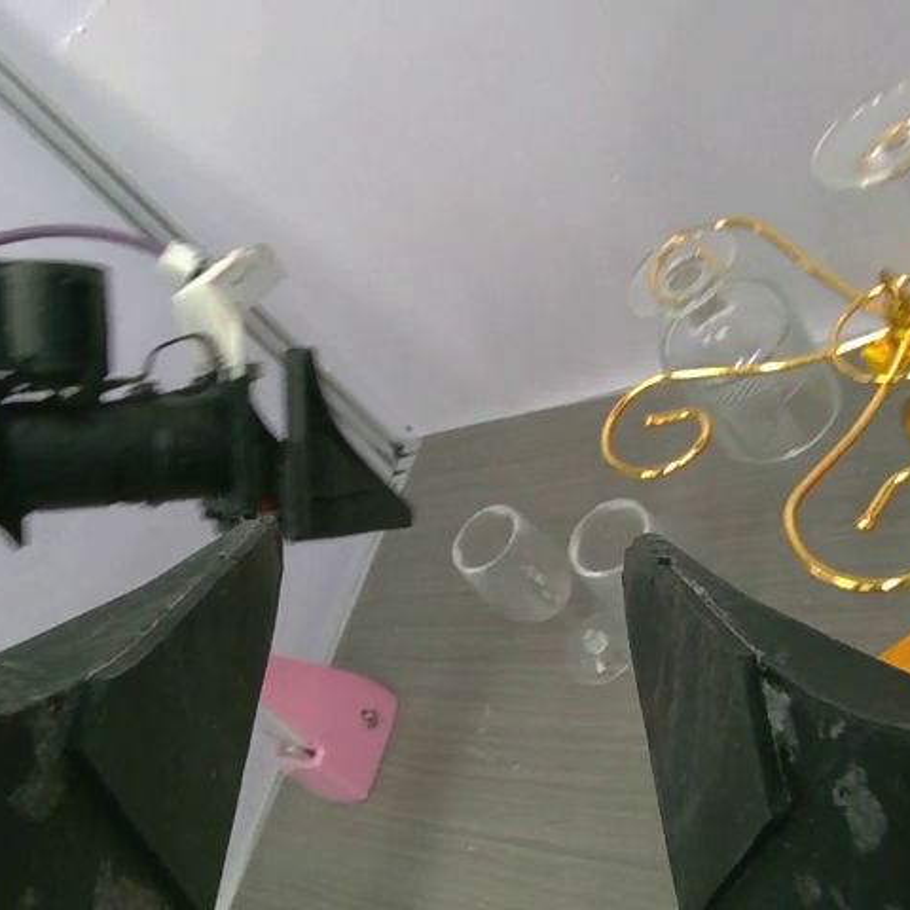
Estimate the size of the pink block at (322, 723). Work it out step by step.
Physical size ≈ 11.1 cm
Edges: (305, 785), (337, 670)
Size in the image = √((337 - 305)² + (785 - 670)²) = 119 px
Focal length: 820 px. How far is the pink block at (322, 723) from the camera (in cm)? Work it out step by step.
Depth = focal length · physical size / size in the image = 820 · 11.1 / 119 = 76.5 cm
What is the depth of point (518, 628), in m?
0.785
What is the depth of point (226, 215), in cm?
88.7
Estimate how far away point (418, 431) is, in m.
1.108
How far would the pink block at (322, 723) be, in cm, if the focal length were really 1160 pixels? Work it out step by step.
Depth = focal length · physical size / size in the image = 1160 · 11.1 / 119 = 108.2 cm
